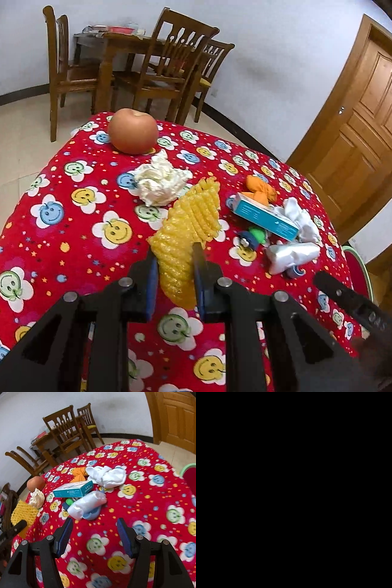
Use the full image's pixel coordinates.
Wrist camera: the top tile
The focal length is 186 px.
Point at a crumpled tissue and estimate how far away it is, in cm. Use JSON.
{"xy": [158, 180], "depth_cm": 18.6}
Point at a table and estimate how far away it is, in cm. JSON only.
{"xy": [109, 56], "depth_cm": 73.1}
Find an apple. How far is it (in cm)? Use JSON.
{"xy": [132, 131], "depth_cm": 23.3}
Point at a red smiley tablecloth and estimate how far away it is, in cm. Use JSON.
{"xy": [65, 235], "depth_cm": 15.1}
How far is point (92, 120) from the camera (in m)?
0.30
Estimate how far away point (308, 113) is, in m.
1.18
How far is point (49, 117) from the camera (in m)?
1.22
